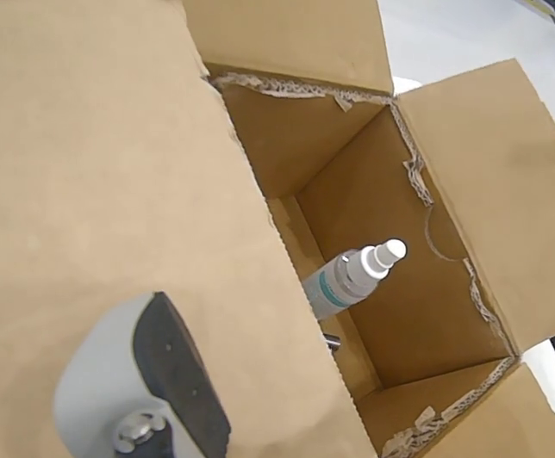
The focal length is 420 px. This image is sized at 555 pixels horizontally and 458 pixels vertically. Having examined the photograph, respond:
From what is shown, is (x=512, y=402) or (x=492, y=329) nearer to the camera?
(x=512, y=402)

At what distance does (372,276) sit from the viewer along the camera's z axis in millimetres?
290

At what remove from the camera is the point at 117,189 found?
15.7 centimetres

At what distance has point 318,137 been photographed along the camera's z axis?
1.111 feet

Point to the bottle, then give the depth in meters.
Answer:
(351, 274), 0.297 meters

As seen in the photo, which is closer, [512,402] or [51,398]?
[51,398]

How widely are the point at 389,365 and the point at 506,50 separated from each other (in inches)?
134.73

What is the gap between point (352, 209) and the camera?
1.238ft

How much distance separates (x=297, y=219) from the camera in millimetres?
431

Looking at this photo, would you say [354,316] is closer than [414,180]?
No

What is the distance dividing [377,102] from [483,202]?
4.43 inches

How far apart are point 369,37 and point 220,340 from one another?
10.33 inches

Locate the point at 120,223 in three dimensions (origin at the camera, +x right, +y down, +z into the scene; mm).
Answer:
(-51, -1, 153)

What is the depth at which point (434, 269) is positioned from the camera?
318 millimetres

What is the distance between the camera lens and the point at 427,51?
7.439 feet

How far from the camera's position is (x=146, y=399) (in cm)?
8.6

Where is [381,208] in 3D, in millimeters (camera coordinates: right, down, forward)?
(87, -18, 351)

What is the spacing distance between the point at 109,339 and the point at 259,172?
0.905ft
